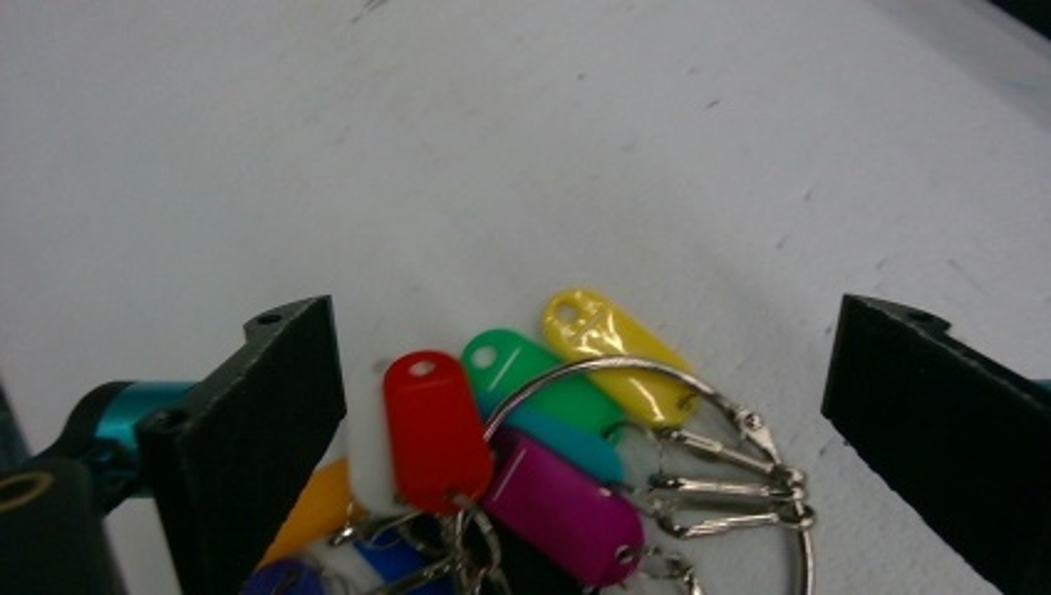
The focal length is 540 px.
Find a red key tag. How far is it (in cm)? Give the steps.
Location: (439, 449)
Opposite edges: (427, 353), (449, 510)
Size in the image = sqrt((449 - 427)**2 + (510 - 353)**2) = 159 px
True size ~ 3.8 cm
Depth = focal length * true size / size in the image = 540 * 3.8 / 159 = 12.9 cm
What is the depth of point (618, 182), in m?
0.17
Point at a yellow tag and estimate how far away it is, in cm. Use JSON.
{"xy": [588, 328], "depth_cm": 14.6}
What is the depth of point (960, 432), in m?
0.07
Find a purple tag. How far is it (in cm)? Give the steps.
Location: (563, 514)
Opposite edges: (498, 465), (635, 563)
Size in the image = sqrt((635 - 498)**2 + (563 - 465)**2) = 168 px
True size ~ 3.6 cm
Depth = focal length * true size / size in the image = 540 * 3.6 / 168 = 11.6 cm
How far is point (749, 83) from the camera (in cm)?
18.0
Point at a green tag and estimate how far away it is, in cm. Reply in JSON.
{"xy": [504, 360], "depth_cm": 14.1}
